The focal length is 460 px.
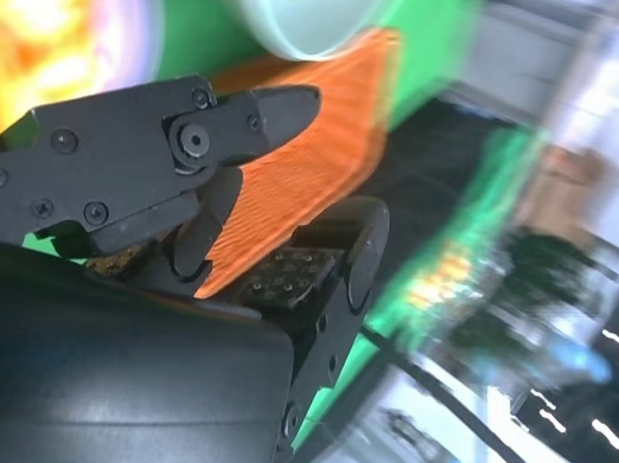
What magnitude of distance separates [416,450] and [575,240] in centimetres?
167.5

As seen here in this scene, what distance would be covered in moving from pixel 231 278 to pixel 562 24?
2.223m

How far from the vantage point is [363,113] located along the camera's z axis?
523mm

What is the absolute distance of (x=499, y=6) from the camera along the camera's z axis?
214.0 cm

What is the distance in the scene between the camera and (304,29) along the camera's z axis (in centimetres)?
38.5

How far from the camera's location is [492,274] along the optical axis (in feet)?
4.026

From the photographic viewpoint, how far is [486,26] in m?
2.177

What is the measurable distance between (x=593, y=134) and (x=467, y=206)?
166.4 cm

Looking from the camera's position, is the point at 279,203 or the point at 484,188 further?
the point at 484,188

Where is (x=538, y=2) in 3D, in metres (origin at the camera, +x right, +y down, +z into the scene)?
(1.046, -1.045, 2.083)

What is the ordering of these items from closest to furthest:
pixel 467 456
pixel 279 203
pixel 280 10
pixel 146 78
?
1. pixel 146 78
2. pixel 280 10
3. pixel 279 203
4. pixel 467 456

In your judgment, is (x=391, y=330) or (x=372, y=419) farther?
(x=372, y=419)

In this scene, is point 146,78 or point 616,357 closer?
point 146,78

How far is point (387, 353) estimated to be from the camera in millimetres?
933

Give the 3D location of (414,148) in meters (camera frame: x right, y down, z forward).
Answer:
(0.288, -0.229, 1.270)

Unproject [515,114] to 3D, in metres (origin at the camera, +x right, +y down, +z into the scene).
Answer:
(1.031, -0.590, 2.308)

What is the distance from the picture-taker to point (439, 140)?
128.6 centimetres

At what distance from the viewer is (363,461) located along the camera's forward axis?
161.8 centimetres

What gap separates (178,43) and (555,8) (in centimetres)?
224.2

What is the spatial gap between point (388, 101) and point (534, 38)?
1791 mm

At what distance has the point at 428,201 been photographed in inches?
46.31

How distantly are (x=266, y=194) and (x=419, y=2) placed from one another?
13.57 inches

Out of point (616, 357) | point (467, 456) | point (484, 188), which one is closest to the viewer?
point (484, 188)
